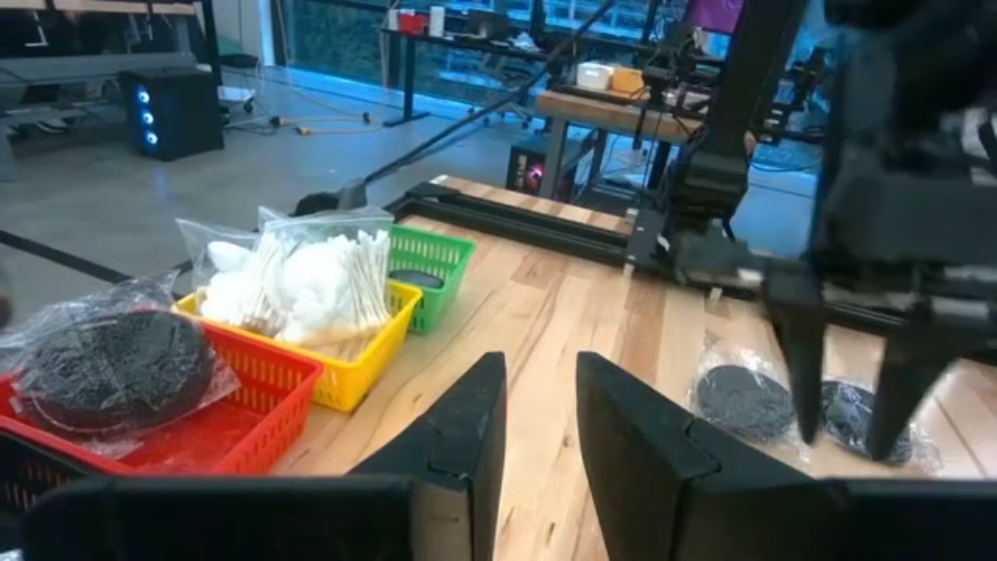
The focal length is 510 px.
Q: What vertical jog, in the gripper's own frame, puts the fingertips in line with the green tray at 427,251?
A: down by 9.3 centimeters
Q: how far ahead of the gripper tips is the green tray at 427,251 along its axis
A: ~41.4 centimeters
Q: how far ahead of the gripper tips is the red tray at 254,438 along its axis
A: ~13.2 centimeters
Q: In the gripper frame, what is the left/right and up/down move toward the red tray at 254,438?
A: left by 14.6 centimeters and down by 11.7 centimeters
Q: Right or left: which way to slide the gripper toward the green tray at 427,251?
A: left
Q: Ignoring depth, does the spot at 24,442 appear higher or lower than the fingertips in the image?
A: lower
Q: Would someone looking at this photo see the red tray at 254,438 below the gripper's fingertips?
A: yes
